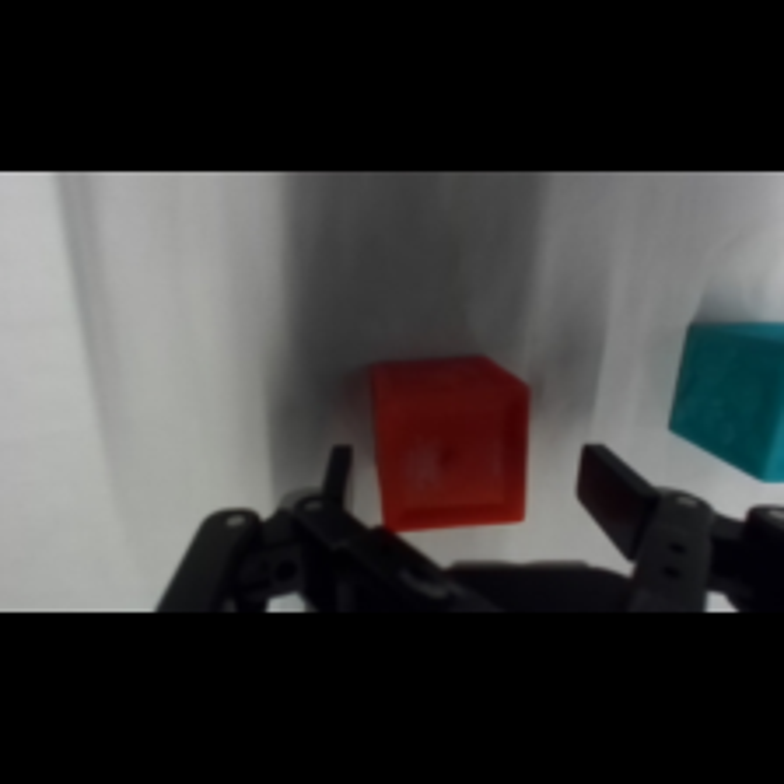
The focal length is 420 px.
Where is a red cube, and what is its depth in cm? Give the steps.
Position in the image: (449, 442)
Edges: (374, 448), (528, 436)
Size in pixels = √((528 − 374)² + (448 − 436)²) = 154 px
Real size ≈ 5.7 cm
Depth = focal length × real size ÷ size in pixels = 420 × 5.7 ÷ 154 = 15.5 cm
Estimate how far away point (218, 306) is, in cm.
18.3
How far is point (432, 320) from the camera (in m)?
0.192
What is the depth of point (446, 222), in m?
0.181
